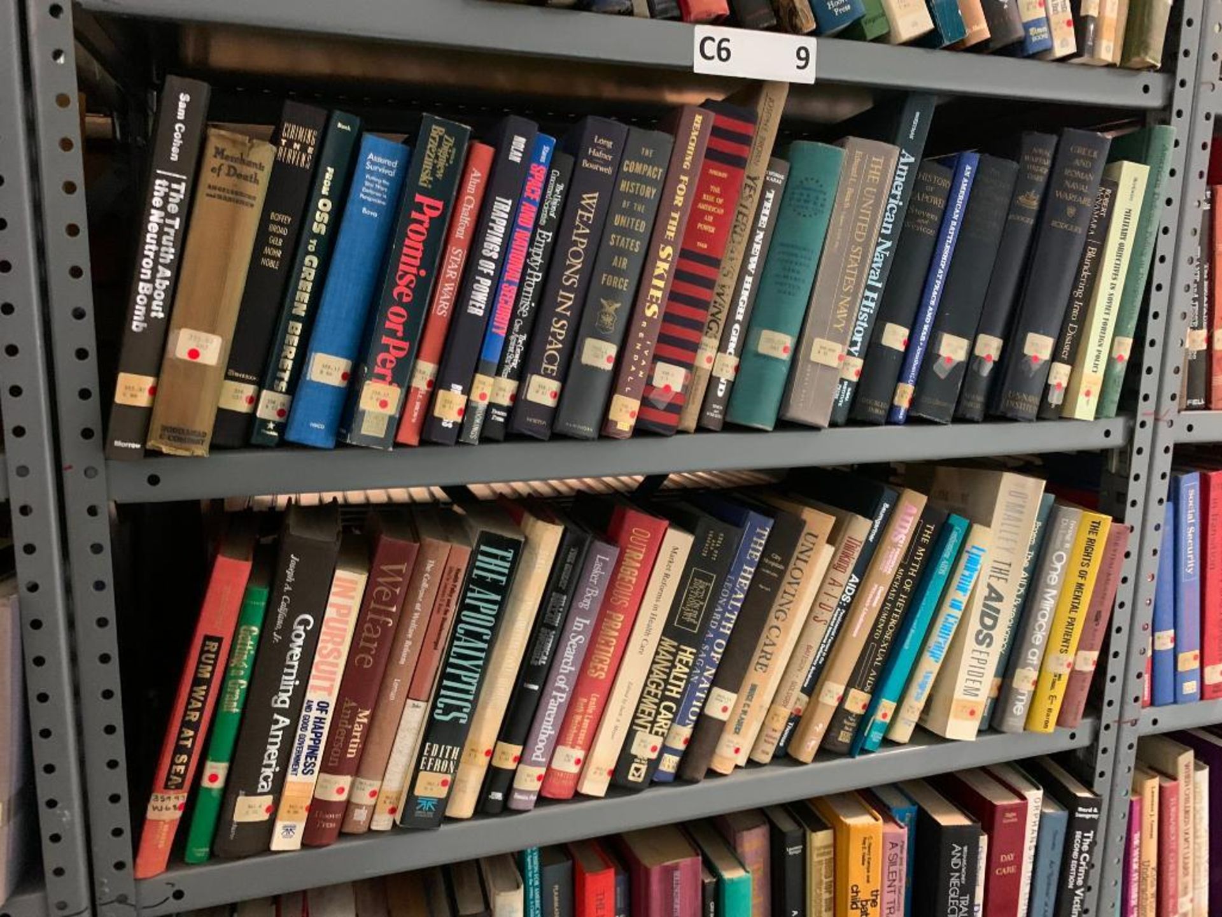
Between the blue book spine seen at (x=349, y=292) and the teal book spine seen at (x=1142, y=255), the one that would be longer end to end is the teal book spine.
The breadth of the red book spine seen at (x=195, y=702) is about 2.7 cm.
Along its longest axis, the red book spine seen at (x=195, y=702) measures 24.7 cm.
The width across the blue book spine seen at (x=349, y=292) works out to 3.2 cm.
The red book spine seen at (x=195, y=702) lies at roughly 79.4 cm from the camera.
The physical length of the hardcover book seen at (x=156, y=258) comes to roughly 23.9 cm.
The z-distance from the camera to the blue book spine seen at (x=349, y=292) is 78.5 cm.
